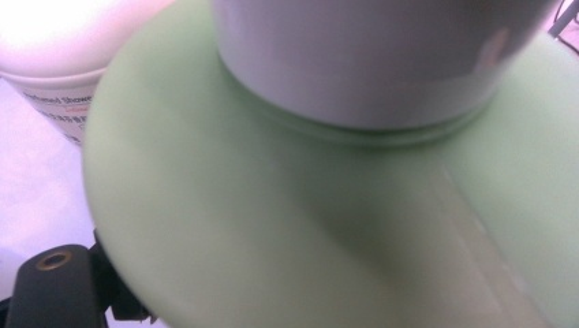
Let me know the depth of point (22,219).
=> 0.230 m.
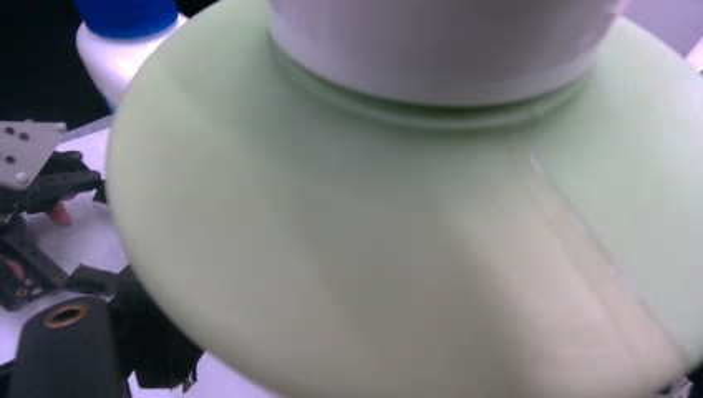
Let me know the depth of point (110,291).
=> 0.268 m.
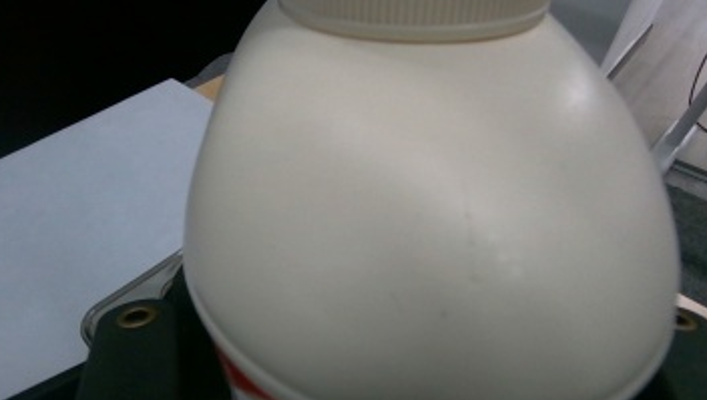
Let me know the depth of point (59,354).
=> 0.247 m.
